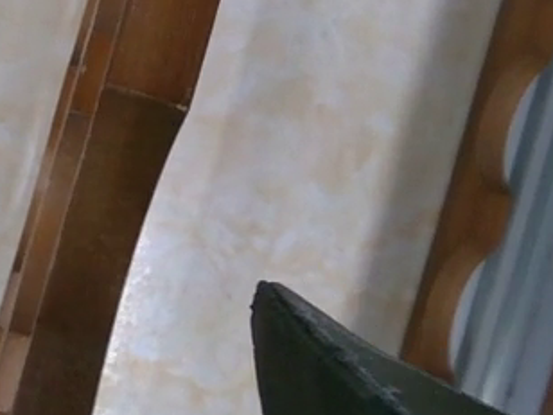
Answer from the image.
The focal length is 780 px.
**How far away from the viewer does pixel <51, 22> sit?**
The distance between the lens and pixel <51, 22> is 36.9 cm.

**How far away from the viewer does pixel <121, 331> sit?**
The distance between the lens and pixel <121, 331> is 39.3 cm.

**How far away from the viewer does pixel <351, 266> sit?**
The distance between the lens and pixel <351, 266> is 42.9 cm.

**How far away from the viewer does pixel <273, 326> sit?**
The distance between the lens and pixel <273, 326> is 14.4 cm.

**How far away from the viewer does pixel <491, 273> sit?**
The distance between the lens and pixel <491, 273> is 42.5 cm.

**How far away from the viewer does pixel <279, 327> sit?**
The distance between the lens and pixel <279, 327> is 14.0 cm.

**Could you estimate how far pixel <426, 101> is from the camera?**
Relative to the camera, pixel <426, 101> sits at a depth of 43.5 cm.

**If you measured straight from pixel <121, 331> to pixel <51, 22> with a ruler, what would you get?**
The 3D distance between pixel <121, 331> and pixel <51, 22> comes to 16.0 cm.

